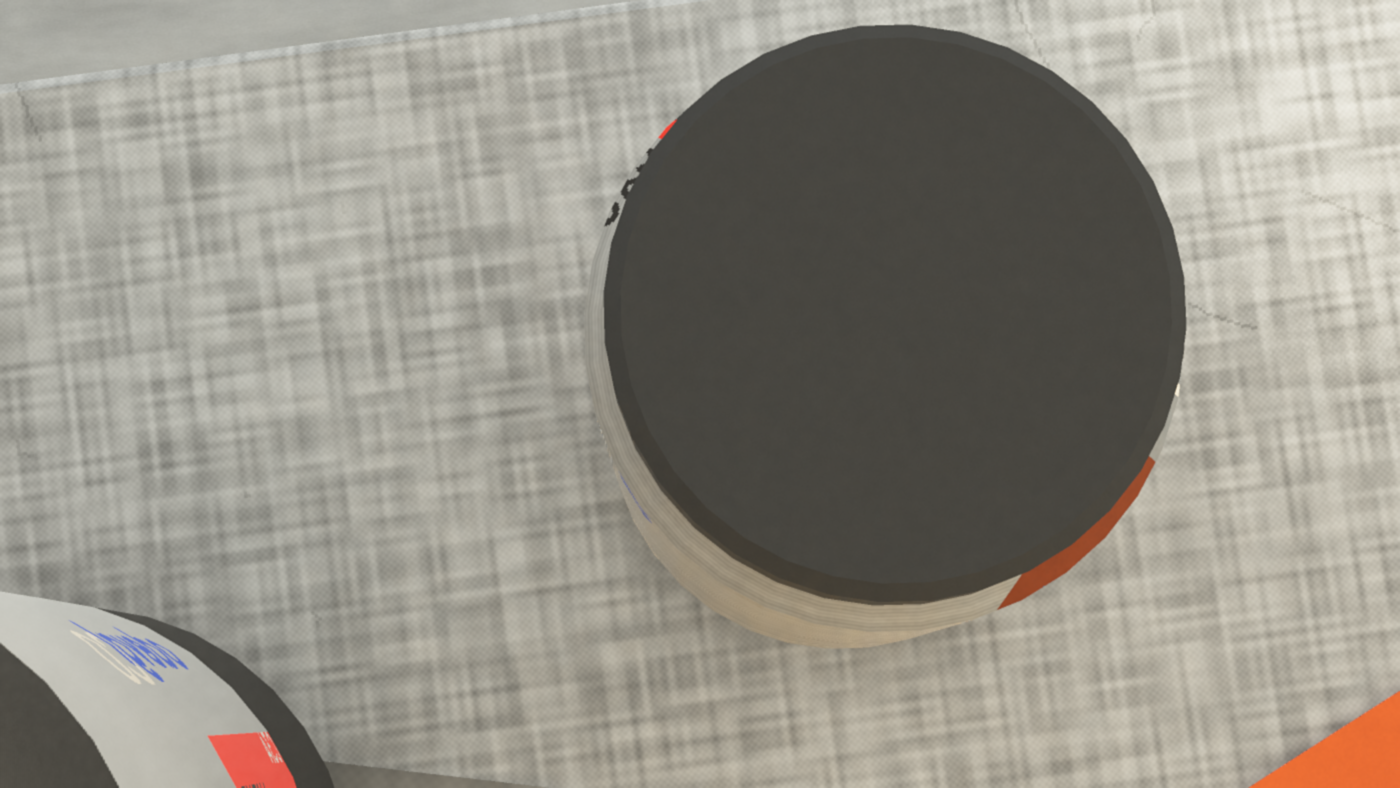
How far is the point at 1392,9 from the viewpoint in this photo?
0.45m

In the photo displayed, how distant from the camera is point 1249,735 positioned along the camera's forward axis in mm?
438

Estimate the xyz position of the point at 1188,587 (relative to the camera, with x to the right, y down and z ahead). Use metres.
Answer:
(0.077, 0.030, 0.441)

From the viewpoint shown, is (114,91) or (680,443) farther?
(114,91)

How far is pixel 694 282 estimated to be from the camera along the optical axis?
316 millimetres

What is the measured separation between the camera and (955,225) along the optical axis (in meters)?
0.32

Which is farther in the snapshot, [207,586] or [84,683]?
[207,586]

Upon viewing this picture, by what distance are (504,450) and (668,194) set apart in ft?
0.43

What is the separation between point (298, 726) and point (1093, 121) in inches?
6.92

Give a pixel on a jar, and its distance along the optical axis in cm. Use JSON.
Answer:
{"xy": [883, 335], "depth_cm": 31.6}

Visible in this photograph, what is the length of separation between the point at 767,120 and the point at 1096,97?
143 millimetres

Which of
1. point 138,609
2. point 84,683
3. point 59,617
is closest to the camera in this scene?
point 84,683

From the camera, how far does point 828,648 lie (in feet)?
1.42

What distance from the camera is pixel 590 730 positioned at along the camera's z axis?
438 millimetres

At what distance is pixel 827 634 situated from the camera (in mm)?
364

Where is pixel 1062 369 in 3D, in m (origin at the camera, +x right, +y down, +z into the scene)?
(0.041, -0.003, 0.315)

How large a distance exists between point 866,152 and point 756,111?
1.3 cm

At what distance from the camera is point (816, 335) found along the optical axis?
1.035ft
